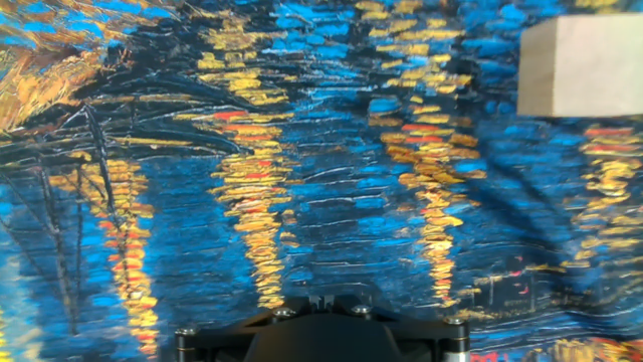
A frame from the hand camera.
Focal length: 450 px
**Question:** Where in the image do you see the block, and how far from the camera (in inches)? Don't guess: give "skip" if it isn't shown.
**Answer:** (581, 65), 10.8 in

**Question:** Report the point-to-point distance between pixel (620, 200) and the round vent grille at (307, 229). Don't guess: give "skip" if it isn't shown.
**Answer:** skip

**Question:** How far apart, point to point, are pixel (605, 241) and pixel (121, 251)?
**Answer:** 15.2 in

